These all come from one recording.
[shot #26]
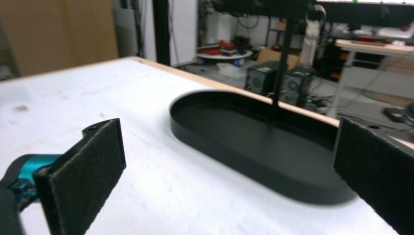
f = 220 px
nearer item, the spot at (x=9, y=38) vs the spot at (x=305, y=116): the spot at (x=305, y=116)
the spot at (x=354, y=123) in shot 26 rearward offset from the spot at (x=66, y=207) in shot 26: 2.8 cm
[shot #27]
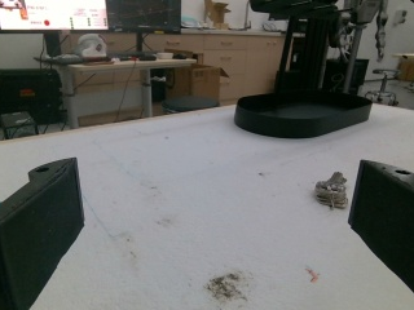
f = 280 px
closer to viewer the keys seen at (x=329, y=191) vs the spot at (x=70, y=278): the spot at (x=70, y=278)
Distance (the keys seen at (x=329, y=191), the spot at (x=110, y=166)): 22.3 cm
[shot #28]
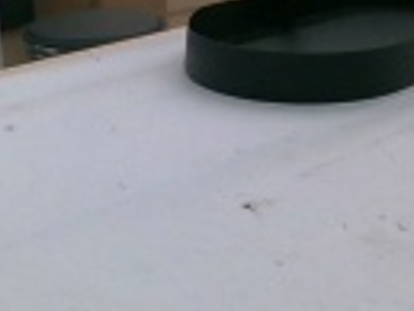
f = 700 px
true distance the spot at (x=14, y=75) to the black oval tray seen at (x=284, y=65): 18.7 cm
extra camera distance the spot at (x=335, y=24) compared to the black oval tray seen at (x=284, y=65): 18.1 cm
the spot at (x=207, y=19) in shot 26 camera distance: 313.3 cm
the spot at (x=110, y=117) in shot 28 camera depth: 39.0 cm
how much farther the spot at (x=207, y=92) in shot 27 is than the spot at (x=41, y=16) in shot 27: 105.1 cm
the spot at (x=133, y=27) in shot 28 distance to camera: 138.2 cm
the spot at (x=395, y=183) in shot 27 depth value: 8.1 cm
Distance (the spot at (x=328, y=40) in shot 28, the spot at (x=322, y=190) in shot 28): 25.1 cm
